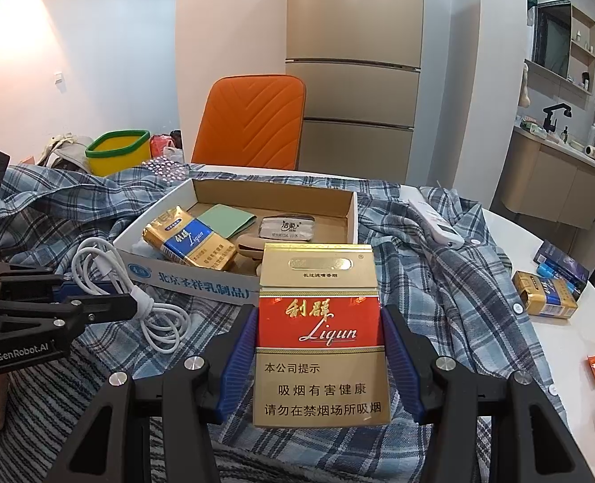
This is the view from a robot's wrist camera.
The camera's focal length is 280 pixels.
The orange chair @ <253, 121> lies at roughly 67 cm from the camera.
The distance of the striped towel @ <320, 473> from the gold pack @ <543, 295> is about 27 cm.
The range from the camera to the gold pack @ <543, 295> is 20 cm.
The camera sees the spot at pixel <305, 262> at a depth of 13 cm.
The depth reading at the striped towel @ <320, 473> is 11 cm.
